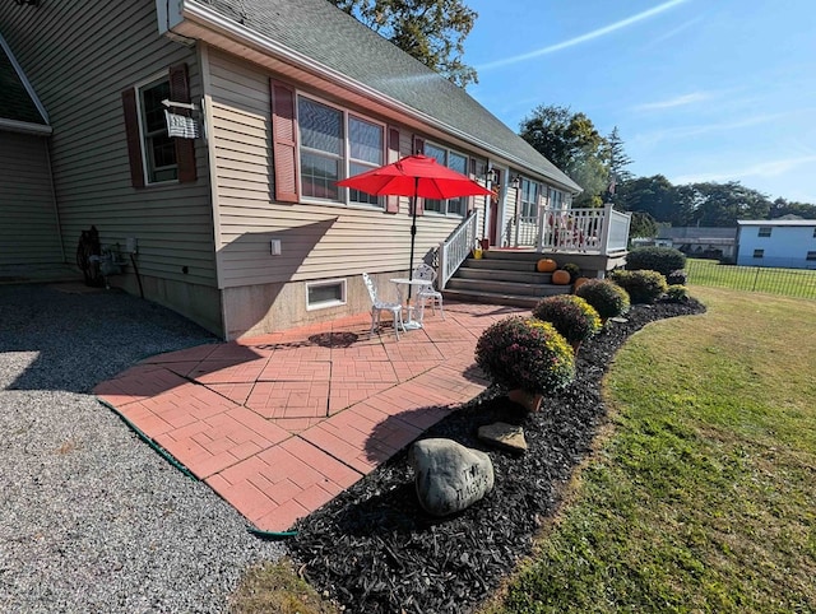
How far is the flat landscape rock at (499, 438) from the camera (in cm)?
271.5
